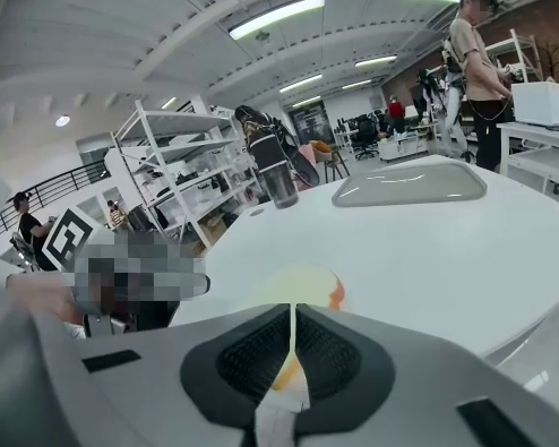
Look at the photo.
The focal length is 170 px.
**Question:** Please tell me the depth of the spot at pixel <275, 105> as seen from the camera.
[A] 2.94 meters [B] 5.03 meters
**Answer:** B

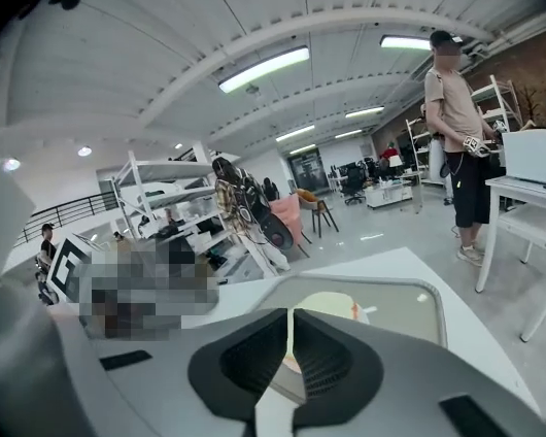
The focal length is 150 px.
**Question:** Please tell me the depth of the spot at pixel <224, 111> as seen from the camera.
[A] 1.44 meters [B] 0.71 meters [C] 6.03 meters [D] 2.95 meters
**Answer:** D

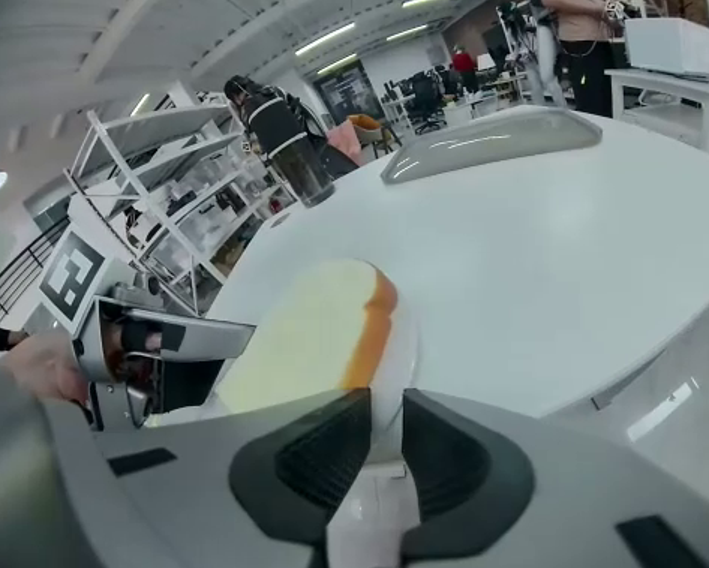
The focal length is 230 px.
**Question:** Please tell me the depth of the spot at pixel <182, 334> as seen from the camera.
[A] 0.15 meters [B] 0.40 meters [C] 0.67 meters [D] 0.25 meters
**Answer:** A

